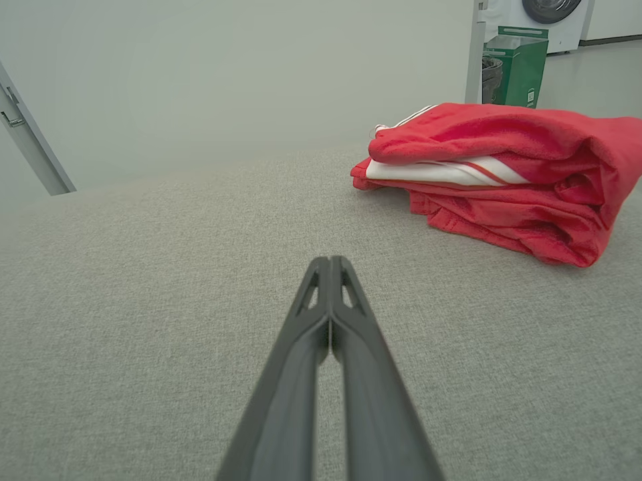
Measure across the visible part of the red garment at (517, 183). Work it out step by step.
Actual size ≈ 19.0 cm
Opposite edges: (354, 167), (627, 194)
Size in the image = √((627 − 354)² + (194 − 167)²) = 274 px
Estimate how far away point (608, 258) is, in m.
0.223
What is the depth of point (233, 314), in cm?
22.2
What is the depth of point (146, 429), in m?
0.178
